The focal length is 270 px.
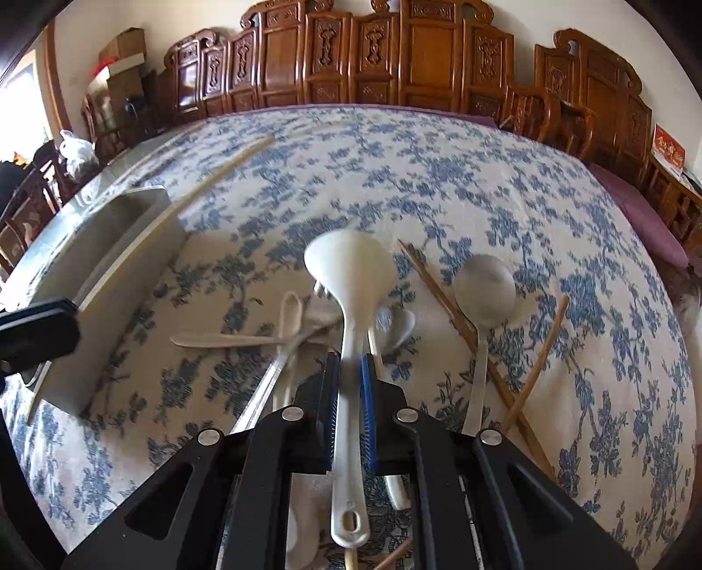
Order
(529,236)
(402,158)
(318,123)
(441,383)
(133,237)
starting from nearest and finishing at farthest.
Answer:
(441,383) < (133,237) < (529,236) < (402,158) < (318,123)

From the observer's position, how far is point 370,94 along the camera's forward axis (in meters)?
0.940

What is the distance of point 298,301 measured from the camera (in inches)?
6.65

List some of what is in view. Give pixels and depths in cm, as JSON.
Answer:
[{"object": "white ladle", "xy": [351, 271], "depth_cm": 13.2}]

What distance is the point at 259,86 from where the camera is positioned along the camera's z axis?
40.23 inches

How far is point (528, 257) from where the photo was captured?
0.615 ft

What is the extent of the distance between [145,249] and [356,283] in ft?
0.569

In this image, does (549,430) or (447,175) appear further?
(447,175)

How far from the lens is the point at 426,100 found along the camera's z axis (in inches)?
34.81

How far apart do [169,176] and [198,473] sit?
1.486 ft

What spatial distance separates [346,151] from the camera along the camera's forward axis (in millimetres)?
318

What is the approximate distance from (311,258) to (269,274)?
55mm

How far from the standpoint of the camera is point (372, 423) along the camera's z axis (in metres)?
0.079

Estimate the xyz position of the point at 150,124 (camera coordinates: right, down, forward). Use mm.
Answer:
(-1346, -1161, 1172)

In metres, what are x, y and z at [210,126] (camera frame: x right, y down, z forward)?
(-0.356, -0.435, 0.525)

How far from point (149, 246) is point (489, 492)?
25.0 cm

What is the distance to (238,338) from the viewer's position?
153 millimetres

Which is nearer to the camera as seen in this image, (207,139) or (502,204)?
(502,204)
